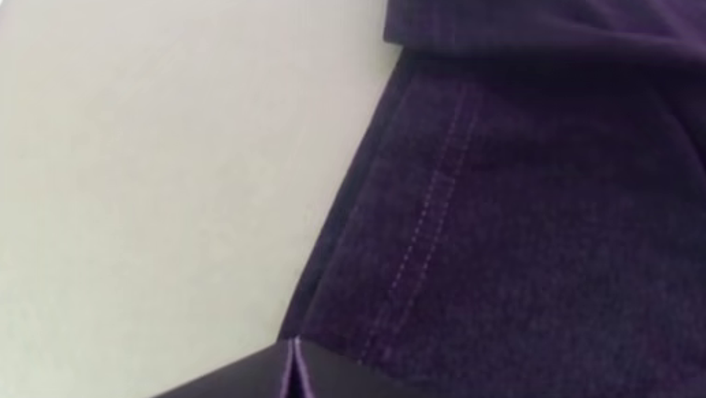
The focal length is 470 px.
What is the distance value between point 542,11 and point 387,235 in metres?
0.109

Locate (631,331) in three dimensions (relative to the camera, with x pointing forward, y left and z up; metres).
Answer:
(0.140, -0.099, -0.044)

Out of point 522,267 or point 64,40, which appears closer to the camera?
point 522,267

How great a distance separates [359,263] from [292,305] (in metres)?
0.026

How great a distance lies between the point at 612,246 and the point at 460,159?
0.208 feet

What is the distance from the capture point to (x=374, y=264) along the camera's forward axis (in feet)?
0.495

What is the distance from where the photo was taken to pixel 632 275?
0.478 feet

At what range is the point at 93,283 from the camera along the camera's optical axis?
15.5 centimetres

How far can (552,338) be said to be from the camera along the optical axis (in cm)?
14.1

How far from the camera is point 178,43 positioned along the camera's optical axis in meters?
0.186

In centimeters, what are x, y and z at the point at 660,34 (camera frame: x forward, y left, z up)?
(16.1, -13.3, 7.1)

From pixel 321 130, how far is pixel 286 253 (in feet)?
0.153

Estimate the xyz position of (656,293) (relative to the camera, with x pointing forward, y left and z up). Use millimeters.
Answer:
(143, -111, -31)

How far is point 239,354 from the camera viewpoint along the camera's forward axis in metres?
0.146

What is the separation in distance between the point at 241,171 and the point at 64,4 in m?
0.147

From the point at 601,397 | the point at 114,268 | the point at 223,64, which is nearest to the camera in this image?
the point at 601,397

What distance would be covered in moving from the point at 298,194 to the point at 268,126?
0.029m

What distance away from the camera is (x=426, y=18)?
17.3 centimetres

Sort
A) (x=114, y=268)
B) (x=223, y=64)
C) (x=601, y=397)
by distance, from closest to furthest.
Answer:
(x=601, y=397) < (x=114, y=268) < (x=223, y=64)

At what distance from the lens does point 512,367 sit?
5.51 inches

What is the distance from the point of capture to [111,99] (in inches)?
7.03

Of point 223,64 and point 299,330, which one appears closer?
point 299,330

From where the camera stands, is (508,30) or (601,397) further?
(508,30)
